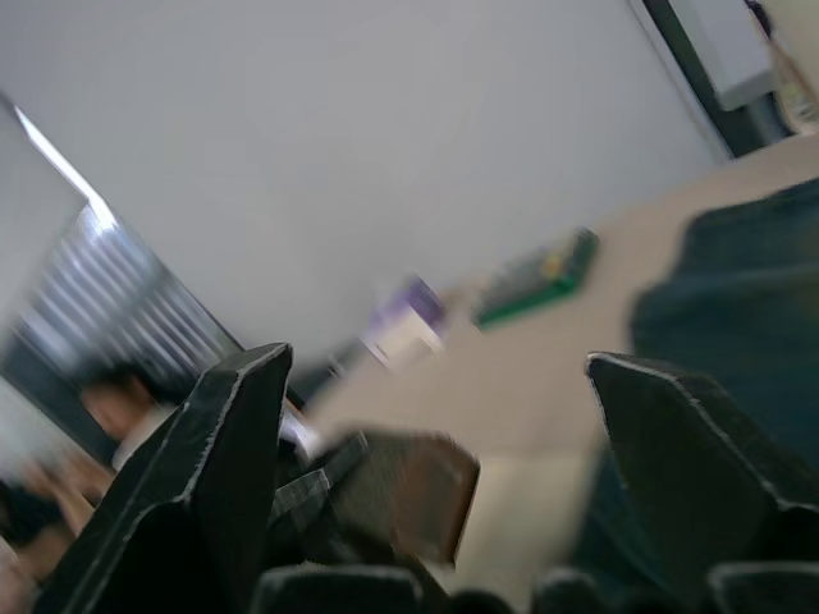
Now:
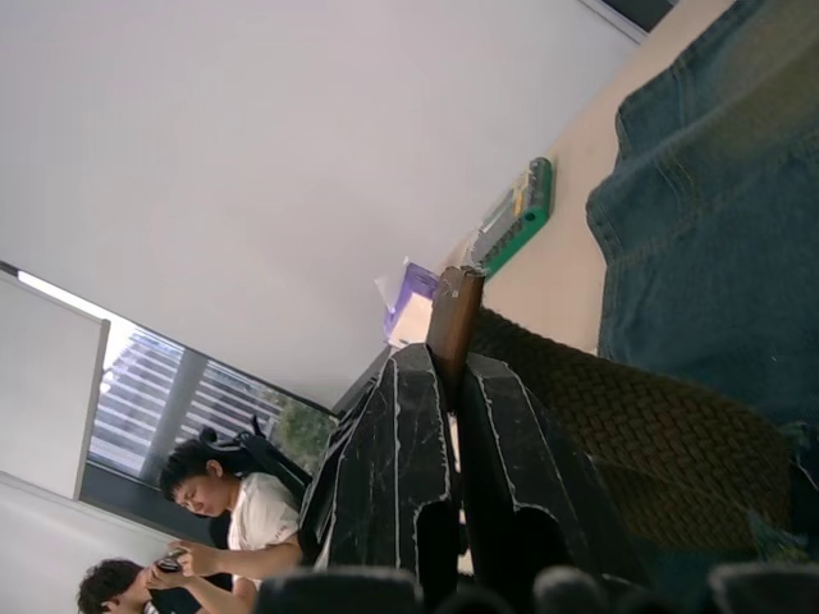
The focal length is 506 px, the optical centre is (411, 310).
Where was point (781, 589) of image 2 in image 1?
on the gripper
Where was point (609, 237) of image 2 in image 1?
[641, 344]
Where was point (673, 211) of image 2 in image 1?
[723, 350]
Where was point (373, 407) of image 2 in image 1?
on the gripper
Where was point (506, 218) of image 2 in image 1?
[531, 274]
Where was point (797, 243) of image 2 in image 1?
out of view
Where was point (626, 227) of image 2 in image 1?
[663, 342]
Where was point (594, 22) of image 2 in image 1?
[687, 121]
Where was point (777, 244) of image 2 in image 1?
out of view
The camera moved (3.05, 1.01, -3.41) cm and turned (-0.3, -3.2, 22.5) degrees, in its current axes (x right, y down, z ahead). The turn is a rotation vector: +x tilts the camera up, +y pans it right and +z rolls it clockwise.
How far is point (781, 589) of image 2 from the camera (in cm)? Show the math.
Same point in image 1: it moves with the camera, so can't triangulate
Depth ≈ 5.1 cm
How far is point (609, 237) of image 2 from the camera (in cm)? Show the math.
Same point in image 1: (641, 344)
Lens distortion: small
Without the rotation = (641, 344) rotated by (0.3, 3.2, -22.5) degrees = (670, 244)
Shift in x = 670 − 609 = 61 px
Pixels from centre = 670 − 411 = 259 px
Depth = (focal length × move right − pixels from centre × move ahead) ÷ shift = (506 × 3.05 − 259 × (-3.41)) ÷ 61 = (1543.3 − (-883.19)) ÷ 61 = 2426.49 ÷ 61 = 39.8 cm
